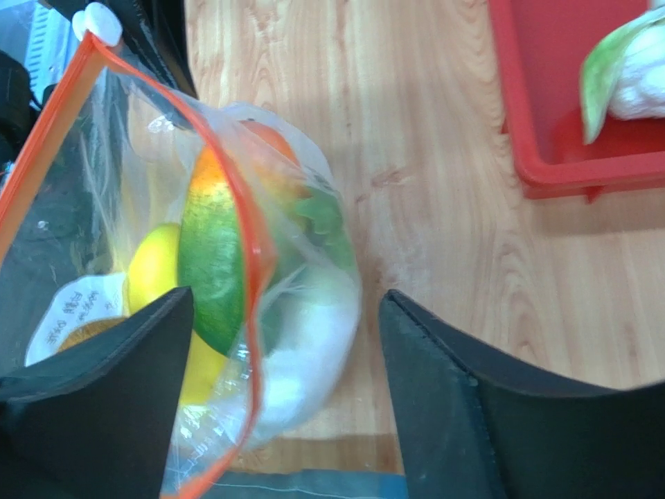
Say the depth of the spot at pixel (596, 341). Round it.
Answer:
13 inches
Which is closer to the camera if you compare the spot at pixel (107, 34) and the spot at pixel (231, 74)?
Answer:
the spot at pixel (107, 34)
Who is nearer to the camera, the spot at pixel (380, 199) or the spot at pixel (244, 38)?
Answer:
the spot at pixel (380, 199)
Work out how far the spot at pixel (567, 80) is from the camera's viewpoint. Round it.
Answer:
15 inches
What's the distance to the spot at pixel (564, 282) from the camera position? Round it.
Answer:
14 inches
I want to know how far the spot at pixel (231, 74) is from the spot at pixel (564, 282). Round it.
Answer:
15 inches
